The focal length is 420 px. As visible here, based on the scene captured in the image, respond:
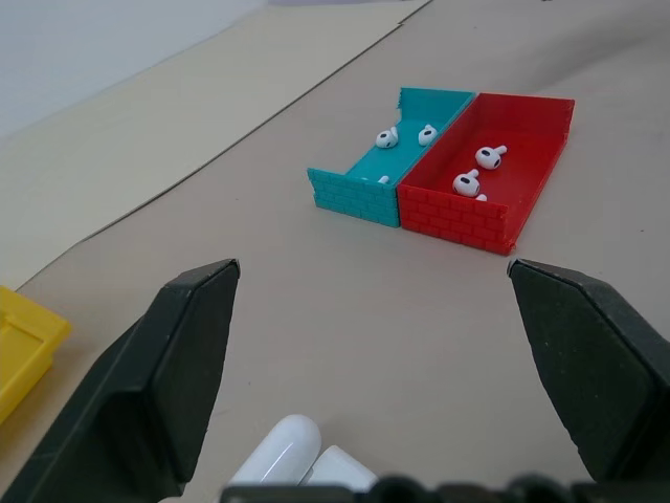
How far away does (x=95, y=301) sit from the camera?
0.274 metres

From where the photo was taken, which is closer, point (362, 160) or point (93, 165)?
point (362, 160)

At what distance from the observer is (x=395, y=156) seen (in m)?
0.339

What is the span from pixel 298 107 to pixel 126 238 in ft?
0.763

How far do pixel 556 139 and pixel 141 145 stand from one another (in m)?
0.411

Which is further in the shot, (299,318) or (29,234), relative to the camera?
(29,234)

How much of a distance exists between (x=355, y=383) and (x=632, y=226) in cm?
18.5

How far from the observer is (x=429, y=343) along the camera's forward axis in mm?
205

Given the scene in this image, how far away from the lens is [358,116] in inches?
16.01

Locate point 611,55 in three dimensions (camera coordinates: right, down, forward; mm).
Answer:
(279, -202, 408)

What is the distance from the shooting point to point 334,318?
0.227m

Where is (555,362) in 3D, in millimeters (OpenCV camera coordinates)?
(45, 22, 84)

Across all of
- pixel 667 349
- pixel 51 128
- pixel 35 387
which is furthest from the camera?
pixel 51 128

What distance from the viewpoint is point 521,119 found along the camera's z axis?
1.054 feet

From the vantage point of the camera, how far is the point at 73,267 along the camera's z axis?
308 millimetres

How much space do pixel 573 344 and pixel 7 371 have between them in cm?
23.9

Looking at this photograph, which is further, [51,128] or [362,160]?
[51,128]

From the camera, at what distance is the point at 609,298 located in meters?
0.074

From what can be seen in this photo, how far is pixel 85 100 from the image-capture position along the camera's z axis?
628 mm

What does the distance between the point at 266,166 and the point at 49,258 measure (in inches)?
7.47

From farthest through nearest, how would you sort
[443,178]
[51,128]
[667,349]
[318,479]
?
[51,128], [443,178], [318,479], [667,349]

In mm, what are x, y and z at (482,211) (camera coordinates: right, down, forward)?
(82, -25, 229)

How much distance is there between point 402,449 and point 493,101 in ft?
0.905
